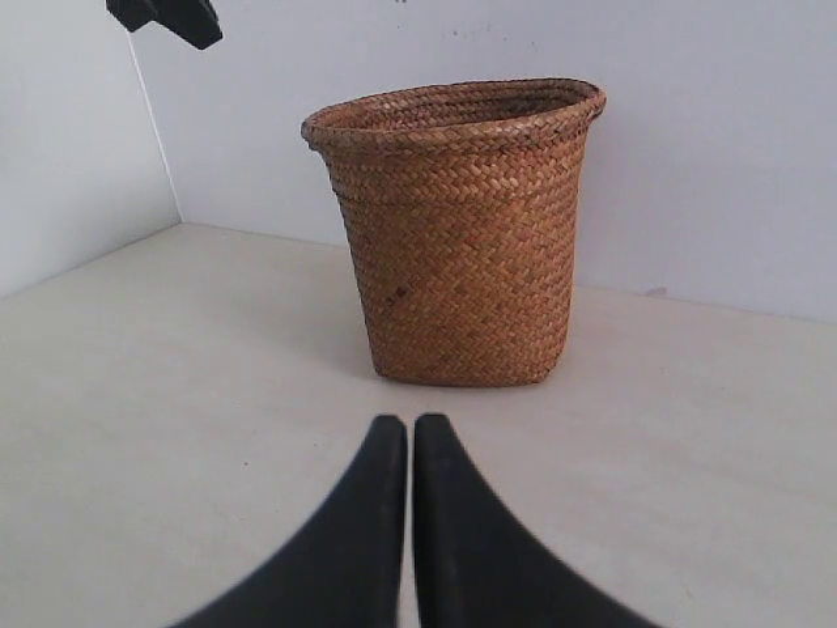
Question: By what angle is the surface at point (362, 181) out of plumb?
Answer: 11 degrees

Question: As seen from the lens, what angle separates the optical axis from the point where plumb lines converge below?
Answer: 63 degrees

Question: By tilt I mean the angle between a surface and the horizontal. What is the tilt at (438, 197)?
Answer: 75 degrees

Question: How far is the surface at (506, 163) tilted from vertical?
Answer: 13 degrees

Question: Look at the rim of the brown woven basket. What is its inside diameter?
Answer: 0.263 m

